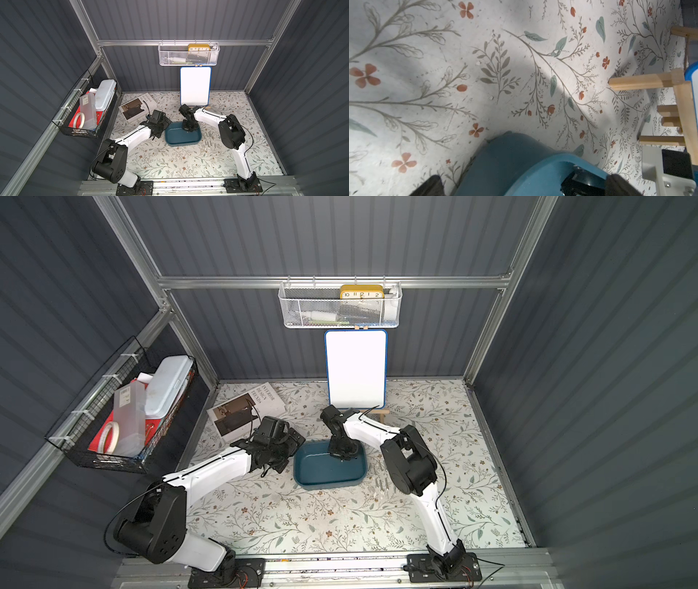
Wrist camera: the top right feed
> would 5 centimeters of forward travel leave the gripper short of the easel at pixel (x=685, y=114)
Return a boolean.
True
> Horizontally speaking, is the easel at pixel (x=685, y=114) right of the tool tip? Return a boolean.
True
